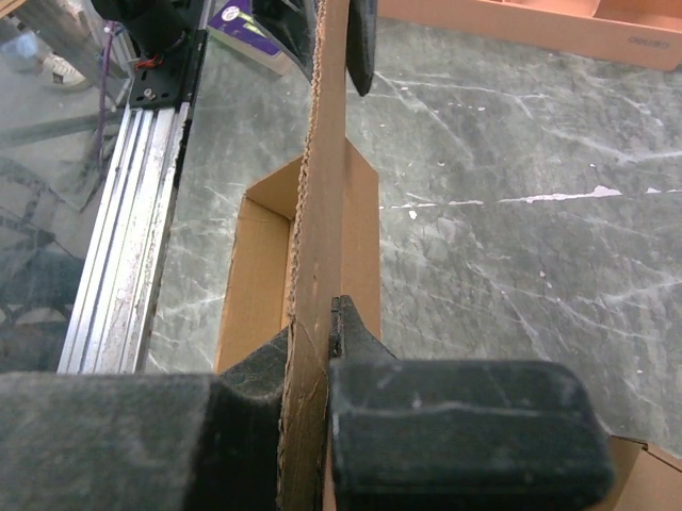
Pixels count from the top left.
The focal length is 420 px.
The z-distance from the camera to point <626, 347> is 31.5 centimetres.
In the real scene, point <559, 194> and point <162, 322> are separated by 39.0 centimetres, point to point.
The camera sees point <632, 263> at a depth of 33.4 centimetres.
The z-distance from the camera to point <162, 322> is 41.0 centimetres.
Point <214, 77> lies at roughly 50.6 centimetres from the camera.
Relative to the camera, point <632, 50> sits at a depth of 37.7 centimetres.
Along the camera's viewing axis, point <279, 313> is 32.1 centimetres out.
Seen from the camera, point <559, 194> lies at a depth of 36.5 centimetres.
